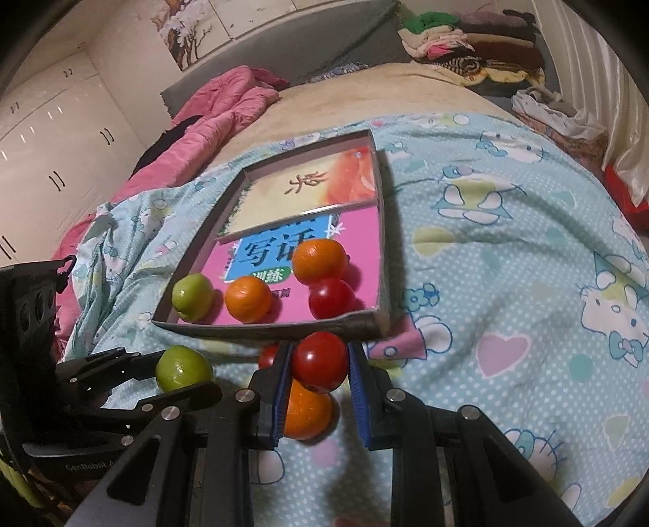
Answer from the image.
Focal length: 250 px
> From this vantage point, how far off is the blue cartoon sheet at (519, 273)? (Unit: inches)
5.7
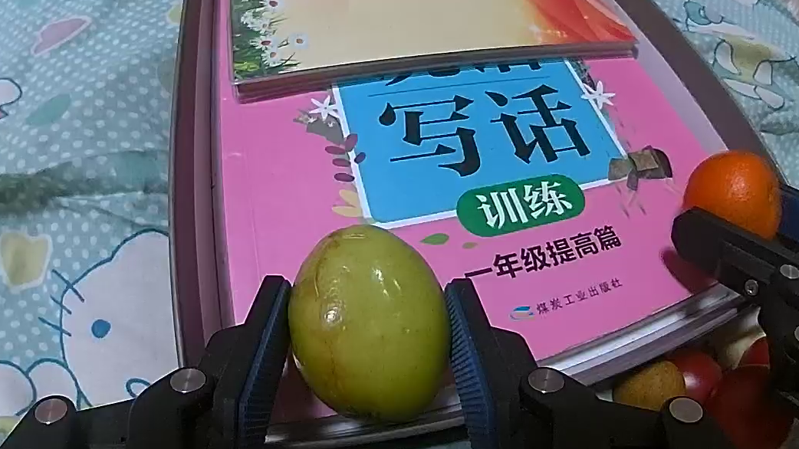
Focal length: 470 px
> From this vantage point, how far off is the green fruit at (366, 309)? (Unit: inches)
3.7
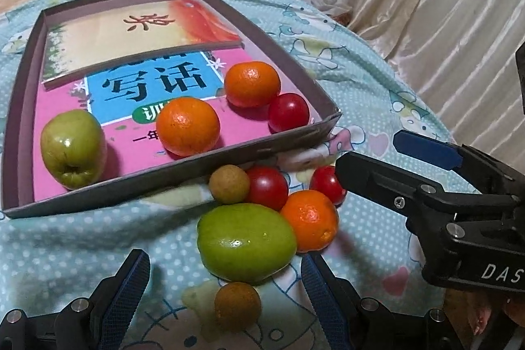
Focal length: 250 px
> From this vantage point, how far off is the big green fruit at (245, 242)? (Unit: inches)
4.7
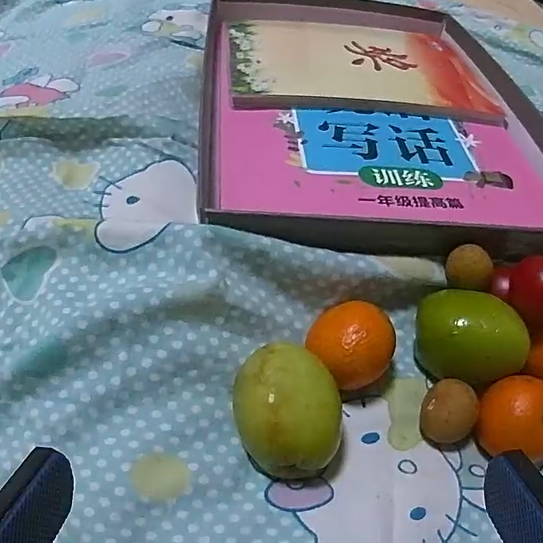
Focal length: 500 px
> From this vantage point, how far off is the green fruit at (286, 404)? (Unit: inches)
6.7
